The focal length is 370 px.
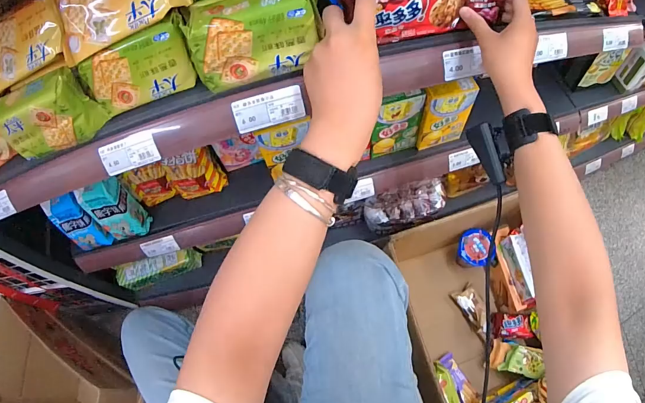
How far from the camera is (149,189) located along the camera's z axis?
639 millimetres

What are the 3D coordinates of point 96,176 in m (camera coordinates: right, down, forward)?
(-0.284, -0.021, 0.392)

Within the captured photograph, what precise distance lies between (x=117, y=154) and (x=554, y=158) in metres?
0.469

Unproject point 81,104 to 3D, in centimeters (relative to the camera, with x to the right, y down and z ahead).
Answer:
(-27.9, -9.7, 33.8)

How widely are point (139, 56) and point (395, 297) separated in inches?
17.75

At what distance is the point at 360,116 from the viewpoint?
303 millimetres

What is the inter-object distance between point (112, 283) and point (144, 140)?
64.6 cm

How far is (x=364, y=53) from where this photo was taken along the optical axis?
0.954 feet

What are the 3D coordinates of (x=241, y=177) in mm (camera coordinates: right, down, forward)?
(-156, -44, 694)

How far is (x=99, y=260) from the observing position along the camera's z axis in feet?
2.150

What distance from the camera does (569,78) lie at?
684 millimetres

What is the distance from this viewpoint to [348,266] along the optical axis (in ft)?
1.642

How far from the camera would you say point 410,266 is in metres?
1.035

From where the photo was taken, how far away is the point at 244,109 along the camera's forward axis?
1.260ft

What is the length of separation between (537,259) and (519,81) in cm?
17.8

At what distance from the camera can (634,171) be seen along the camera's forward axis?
101.0 cm
